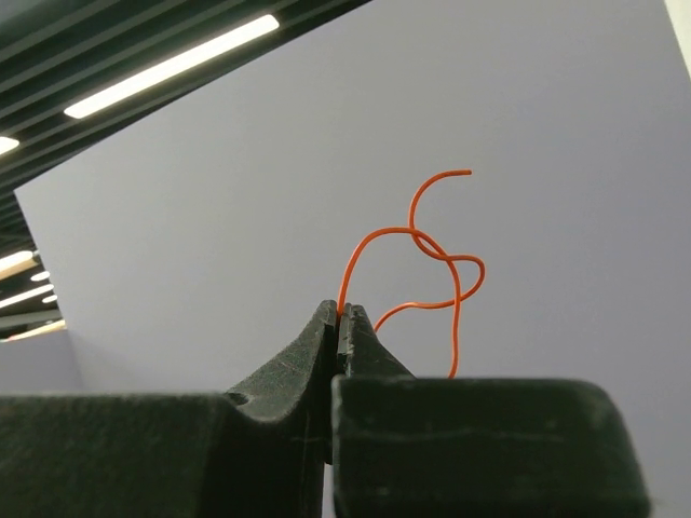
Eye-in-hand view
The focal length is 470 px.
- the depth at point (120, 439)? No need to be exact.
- 0.03 m
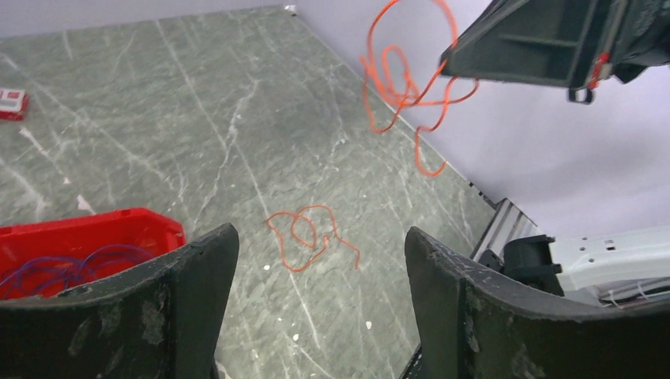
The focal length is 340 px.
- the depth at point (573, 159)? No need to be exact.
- 0.66 m
